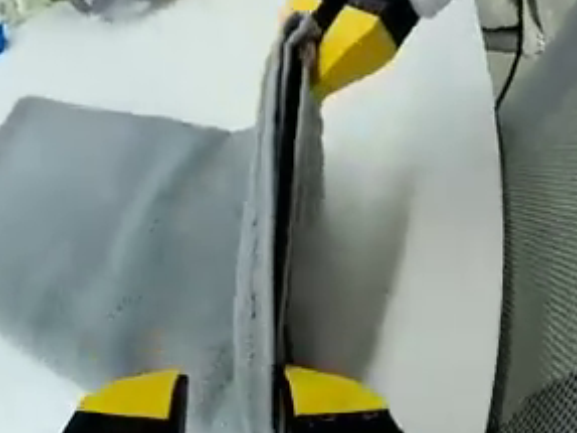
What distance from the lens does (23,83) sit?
40.8 centimetres

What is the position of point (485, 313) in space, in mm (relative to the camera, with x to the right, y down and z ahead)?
(100, 50, 195)

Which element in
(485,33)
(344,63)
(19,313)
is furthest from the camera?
(485,33)

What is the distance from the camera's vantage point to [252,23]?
45.3 centimetres

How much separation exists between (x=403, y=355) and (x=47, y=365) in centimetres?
17.4

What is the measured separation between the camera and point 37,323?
0.652 ft

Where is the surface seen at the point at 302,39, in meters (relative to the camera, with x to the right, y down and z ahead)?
(0.007, -0.076, 0.172)

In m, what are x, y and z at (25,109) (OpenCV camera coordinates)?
(-0.251, -0.099, 0.342)

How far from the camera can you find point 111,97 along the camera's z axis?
1.180ft

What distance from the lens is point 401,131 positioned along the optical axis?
0.297 metres

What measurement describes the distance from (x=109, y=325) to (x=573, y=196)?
0.256 meters

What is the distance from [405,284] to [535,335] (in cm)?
7.5

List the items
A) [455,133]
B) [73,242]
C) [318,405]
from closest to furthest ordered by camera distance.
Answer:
[318,405], [73,242], [455,133]

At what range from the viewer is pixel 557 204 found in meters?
0.207

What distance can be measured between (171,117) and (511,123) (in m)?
0.269

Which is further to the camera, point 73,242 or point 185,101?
point 185,101

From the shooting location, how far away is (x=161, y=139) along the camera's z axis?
0.303 m

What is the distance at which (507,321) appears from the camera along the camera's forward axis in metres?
0.203

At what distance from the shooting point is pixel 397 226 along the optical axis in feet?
0.780

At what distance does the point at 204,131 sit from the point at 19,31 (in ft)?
1.719

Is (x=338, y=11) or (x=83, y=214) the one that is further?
(x=83, y=214)

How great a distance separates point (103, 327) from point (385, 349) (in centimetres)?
13.9

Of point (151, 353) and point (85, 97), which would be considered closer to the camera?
point (151, 353)
